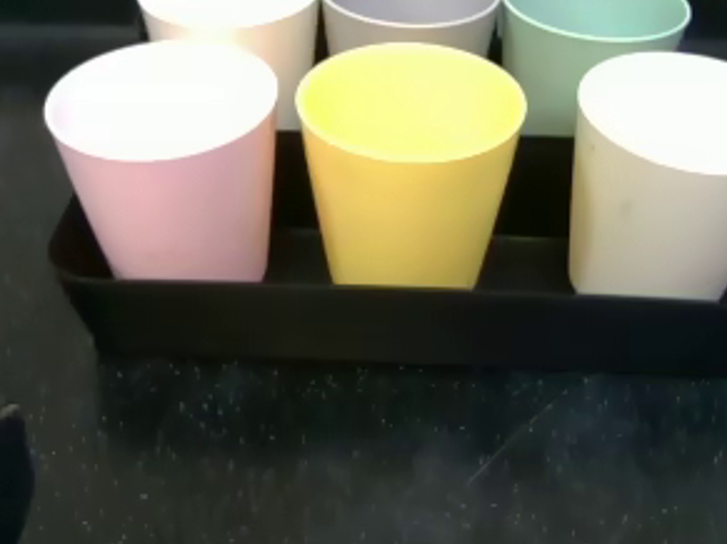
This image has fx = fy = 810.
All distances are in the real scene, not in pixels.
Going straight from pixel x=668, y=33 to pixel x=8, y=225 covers 281 mm.
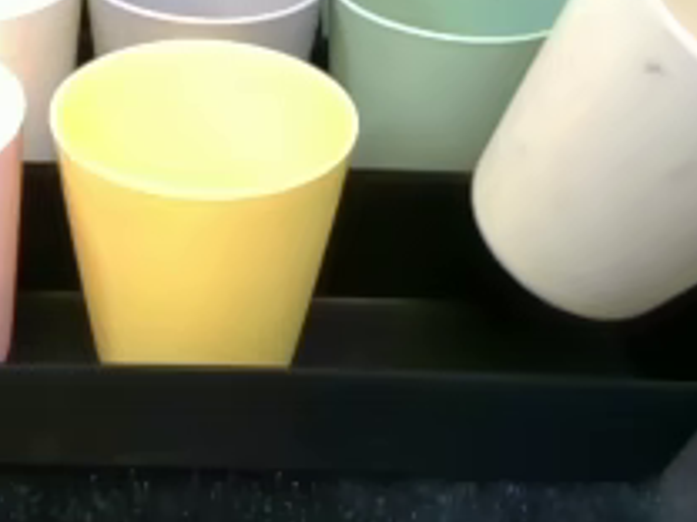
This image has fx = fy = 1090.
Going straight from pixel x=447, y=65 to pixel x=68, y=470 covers 153 mm.
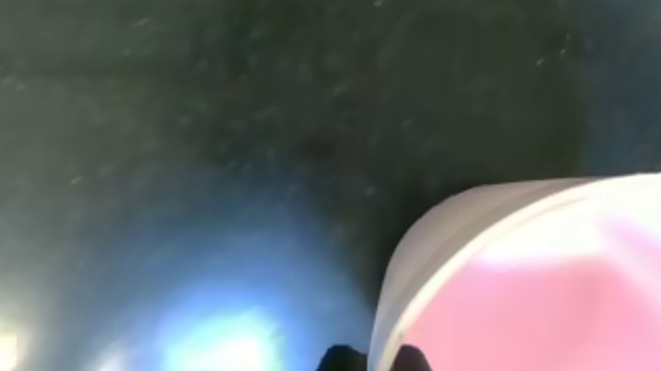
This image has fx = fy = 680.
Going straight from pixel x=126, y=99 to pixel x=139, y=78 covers 5 mm.
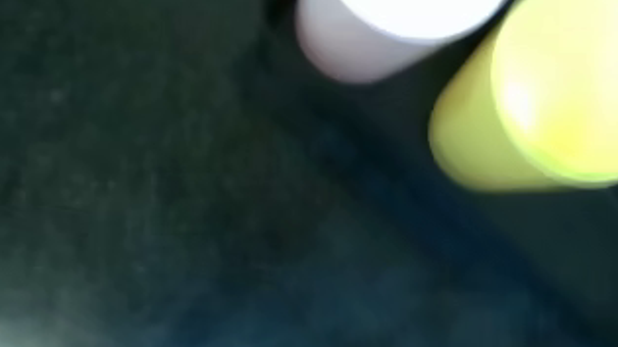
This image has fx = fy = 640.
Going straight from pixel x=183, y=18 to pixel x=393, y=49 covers 112 mm.
